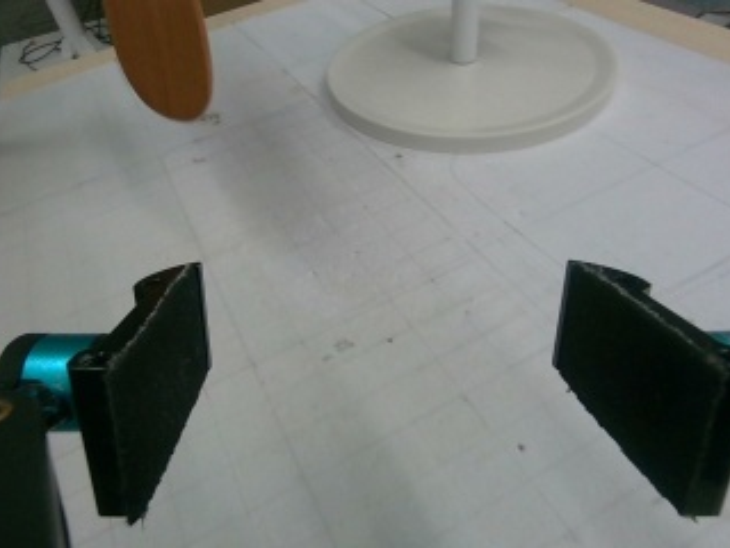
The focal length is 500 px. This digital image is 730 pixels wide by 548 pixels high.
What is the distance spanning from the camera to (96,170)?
33.7cm

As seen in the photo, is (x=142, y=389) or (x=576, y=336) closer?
(x=142, y=389)

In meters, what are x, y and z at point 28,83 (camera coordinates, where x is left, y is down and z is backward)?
(0.347, -0.197, -0.484)

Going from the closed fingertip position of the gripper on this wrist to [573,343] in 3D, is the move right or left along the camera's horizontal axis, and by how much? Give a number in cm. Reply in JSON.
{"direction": "right", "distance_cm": 4.0}

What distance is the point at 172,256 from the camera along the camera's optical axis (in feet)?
0.89

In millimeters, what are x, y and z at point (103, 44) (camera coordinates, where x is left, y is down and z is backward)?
(1092, -960, -1984)

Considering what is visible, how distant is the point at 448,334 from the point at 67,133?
0.34 metres

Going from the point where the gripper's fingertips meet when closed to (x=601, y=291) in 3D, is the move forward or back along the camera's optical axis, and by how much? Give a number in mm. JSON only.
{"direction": "back", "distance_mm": 21}

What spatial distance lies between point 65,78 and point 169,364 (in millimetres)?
487

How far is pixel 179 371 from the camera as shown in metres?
0.09

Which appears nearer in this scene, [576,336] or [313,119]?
[576,336]

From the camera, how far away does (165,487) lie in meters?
0.18

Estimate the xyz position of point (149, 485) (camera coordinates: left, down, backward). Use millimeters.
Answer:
(33, 32, -72)

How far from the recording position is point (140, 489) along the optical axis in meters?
0.07

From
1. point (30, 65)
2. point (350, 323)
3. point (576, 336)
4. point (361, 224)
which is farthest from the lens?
point (30, 65)

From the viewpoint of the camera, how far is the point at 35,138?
1.238ft

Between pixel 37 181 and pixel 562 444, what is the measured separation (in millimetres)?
363

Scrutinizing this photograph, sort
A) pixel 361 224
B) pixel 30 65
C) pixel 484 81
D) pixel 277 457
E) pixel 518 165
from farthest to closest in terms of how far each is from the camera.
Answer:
pixel 30 65 > pixel 484 81 > pixel 518 165 > pixel 361 224 > pixel 277 457

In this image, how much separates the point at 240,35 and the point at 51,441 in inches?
16.36

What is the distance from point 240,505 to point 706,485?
6.00 inches

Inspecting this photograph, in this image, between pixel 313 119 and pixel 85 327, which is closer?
pixel 85 327

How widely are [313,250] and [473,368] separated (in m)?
0.11

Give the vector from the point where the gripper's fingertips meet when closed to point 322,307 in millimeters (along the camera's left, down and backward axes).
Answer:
(22, 8, -126)

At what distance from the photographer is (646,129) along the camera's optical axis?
317 mm

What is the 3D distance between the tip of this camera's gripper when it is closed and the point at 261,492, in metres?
0.11

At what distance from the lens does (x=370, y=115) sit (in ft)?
1.10

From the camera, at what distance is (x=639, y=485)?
0.18m
